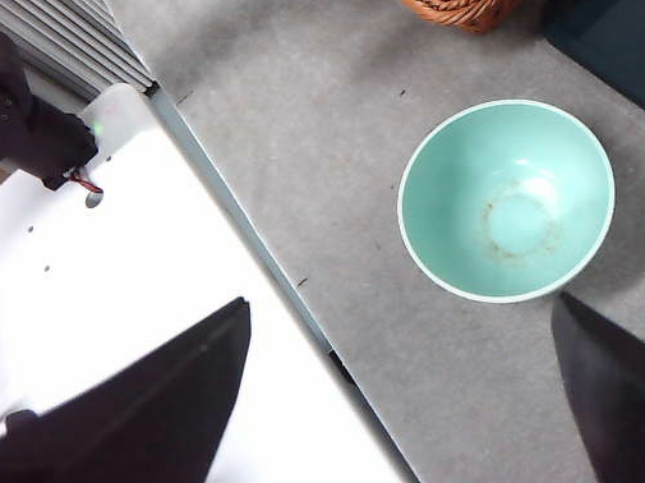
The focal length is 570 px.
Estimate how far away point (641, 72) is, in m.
0.374
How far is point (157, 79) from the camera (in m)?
0.539
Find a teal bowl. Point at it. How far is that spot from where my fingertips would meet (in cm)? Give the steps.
Where the fingertips would meet: pixel (405, 312), depth: about 12.3 cm
Teal bowl: pixel (506, 205), depth: about 37.3 cm
Forward = object depth - fingertip depth = 37.3 - 12.3 = 25.0 cm
Right of the fingertips: about 6.7 cm
Down from the fingertips: about -1.0 cm
Straight-line distance = sqrt(forward^2 + right^2 + down^2) = sqrt(25.0^2 + 6.7^2 + (-1.0)^2) = 25.9 cm
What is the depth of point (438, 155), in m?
0.360
